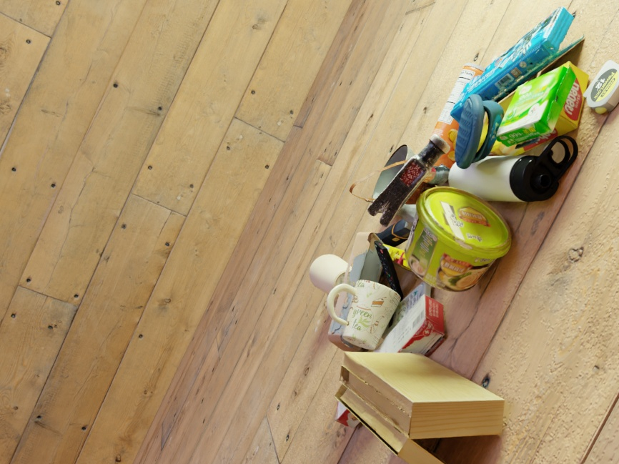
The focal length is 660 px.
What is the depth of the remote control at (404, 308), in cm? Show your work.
Edge pixels: (387, 330), (431, 290)
Physical size parallel to the image plane ≈ 10.1 cm
Size in the image = √((431 - 387)² + (330 - 290)²) = 59 px
Depth = focal length · physical size / size in the image = 660 · 10.1 / 59 = 113.0 cm
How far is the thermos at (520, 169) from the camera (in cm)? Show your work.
Edge pixels: (448, 184), (578, 147)
Physical size parallel to the image plane ≈ 19.9 cm
Size in the image = √((578 - 448)² + (184 - 147)²) = 135 px
Depth = focal length · physical size / size in the image = 660 · 19.9 / 135 = 97.3 cm
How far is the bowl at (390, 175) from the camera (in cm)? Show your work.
Edge pixels: (408, 147), (371, 195)
Physical size parallel to the image plane ≈ 12.4 cm
Size in the image = √((408 - 371)² + (195 - 147)²) = 61 px
Depth = focal length · physical size / size in the image = 660 · 12.4 / 61 = 134.2 cm
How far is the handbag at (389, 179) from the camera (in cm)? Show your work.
Edge pixels: (348, 192), (417, 161)
Physical size parallel to the image plane ≈ 12.8 cm
Size in the image = √((417 - 348)² + (192 - 161)²) = 76 px
Depth = focal length · physical size / size in the image = 660 · 12.8 / 76 = 111.2 cm
